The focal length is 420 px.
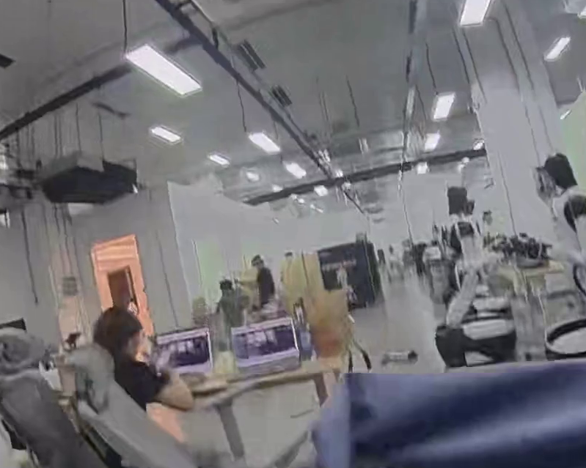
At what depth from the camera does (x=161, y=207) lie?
22.853ft

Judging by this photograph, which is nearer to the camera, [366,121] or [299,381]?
[299,381]

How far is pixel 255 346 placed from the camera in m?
1.902

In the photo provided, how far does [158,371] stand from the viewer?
156.8cm

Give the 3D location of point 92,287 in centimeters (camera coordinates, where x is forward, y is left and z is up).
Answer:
(726.6, 378.7, -92.1)

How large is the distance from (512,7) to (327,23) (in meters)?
2.829

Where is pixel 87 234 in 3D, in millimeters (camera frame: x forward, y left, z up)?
(7358, 3887, 59)

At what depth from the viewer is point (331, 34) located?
6422 mm

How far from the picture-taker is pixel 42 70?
5609mm

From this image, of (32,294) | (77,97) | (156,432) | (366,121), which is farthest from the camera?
(366,121)

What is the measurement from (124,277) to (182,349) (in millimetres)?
5738

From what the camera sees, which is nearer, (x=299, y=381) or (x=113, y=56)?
(x=299, y=381)

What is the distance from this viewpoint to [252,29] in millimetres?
6137

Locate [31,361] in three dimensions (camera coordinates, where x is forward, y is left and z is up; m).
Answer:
(1.160, 0.864, -0.389)

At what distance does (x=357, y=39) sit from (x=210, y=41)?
132.52 inches

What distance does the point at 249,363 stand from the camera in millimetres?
1838

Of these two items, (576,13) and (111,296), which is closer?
(576,13)

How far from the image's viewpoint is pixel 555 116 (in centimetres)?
486.3

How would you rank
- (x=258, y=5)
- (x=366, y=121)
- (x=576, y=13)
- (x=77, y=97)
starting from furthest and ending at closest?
(x=366, y=121)
(x=576, y=13)
(x=77, y=97)
(x=258, y=5)

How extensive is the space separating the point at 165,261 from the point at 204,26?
4048 mm

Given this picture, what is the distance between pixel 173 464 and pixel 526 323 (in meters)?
3.358

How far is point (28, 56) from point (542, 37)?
8.025 meters

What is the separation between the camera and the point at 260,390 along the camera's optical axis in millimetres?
1597
